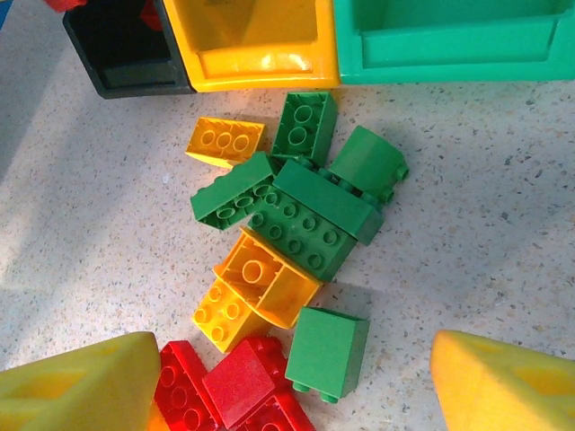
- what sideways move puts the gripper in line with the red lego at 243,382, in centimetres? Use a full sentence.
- The lateral move that lines the hand up with the red lego at 243,382 is 2.7 cm left.
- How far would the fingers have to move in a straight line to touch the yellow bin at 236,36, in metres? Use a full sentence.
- The yellow bin at 236,36 lies roughly 0.278 m from the fingertips.
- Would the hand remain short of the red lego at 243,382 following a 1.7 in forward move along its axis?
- Yes.
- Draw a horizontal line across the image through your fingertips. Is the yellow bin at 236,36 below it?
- No.
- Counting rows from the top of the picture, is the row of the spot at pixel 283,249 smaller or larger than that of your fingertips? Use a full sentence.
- The row number is smaller for the spot at pixel 283,249.
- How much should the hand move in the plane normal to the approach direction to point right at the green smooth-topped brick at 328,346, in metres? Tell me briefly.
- You'd move 0.018 m right and 0.065 m down.
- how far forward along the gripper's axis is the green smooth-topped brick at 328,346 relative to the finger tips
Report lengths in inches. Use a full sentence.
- The axial distance from the jaws to the green smooth-topped brick at 328,346 is 2.5 in.
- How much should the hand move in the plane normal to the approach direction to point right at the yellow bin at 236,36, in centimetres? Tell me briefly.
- You'd move 4.6 cm left and 8.0 cm up.
